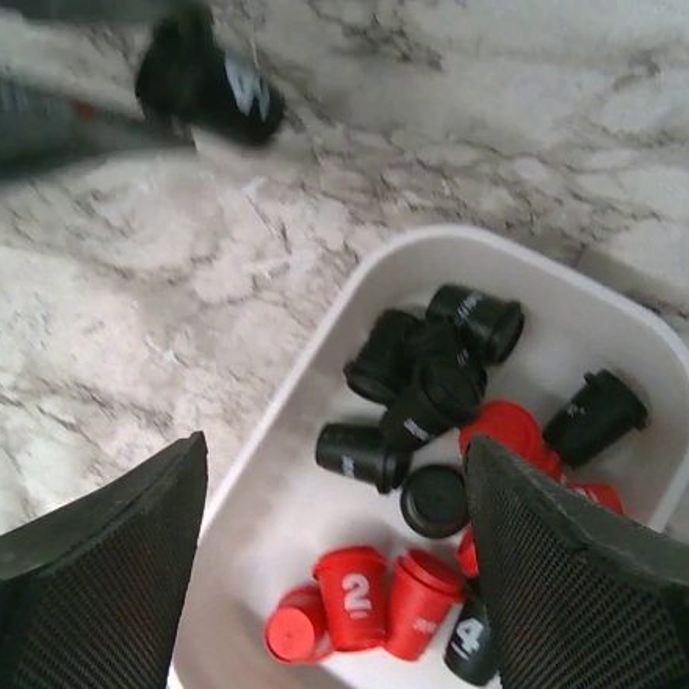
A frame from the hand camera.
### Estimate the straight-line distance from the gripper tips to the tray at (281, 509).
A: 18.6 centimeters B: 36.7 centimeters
A: 18.6 centimeters

